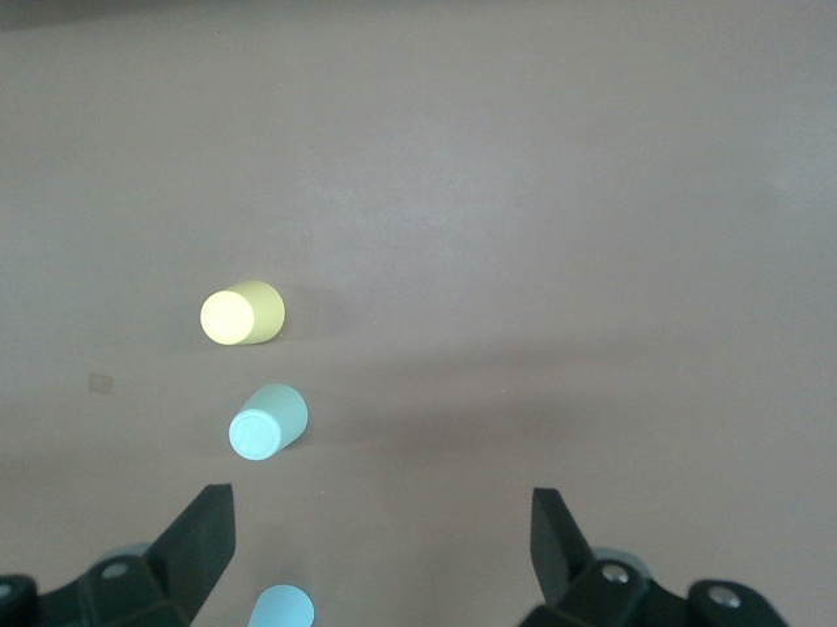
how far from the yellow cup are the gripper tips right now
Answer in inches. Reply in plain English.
The gap between the jaw tips and the yellow cup is about 16.0 in.
